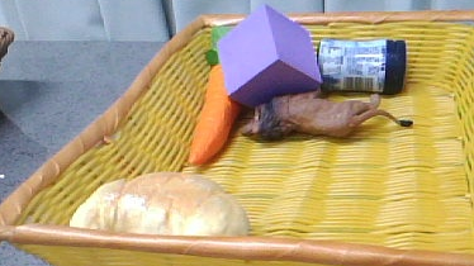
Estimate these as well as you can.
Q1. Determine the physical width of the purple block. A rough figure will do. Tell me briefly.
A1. That'd be about 79 millimetres.

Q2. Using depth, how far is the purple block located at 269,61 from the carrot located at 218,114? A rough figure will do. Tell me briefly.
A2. It comes to 59 millimetres.

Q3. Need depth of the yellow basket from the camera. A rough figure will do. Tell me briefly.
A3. Approximately 411 millimetres.

